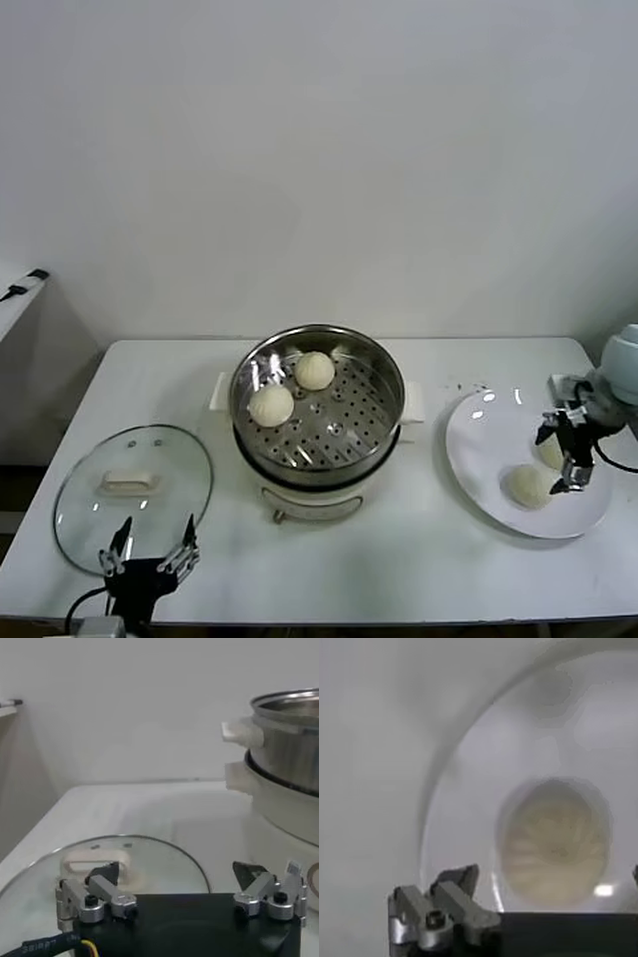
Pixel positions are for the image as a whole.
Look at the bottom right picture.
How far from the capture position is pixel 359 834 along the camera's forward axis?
33.5 cm

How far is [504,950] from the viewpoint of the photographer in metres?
0.15

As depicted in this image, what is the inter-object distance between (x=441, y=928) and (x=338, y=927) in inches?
8.54

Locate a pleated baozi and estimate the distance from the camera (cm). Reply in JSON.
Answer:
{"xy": [553, 839], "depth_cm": 31.7}

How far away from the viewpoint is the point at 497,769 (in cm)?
30.9

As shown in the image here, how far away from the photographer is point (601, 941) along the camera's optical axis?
0.15m

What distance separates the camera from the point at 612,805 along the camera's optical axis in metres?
0.31

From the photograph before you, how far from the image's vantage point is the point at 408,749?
0.33m

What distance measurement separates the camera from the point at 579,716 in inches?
12.01

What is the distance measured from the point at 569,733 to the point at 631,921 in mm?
179

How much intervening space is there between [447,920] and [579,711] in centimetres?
20.5

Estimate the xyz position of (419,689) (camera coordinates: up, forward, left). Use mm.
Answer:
(84, 328, 45)

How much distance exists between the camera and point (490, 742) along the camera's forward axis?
30.4 centimetres

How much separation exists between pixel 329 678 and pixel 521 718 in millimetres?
154

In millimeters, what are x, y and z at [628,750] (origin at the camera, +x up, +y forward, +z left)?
(37, 309, -118)
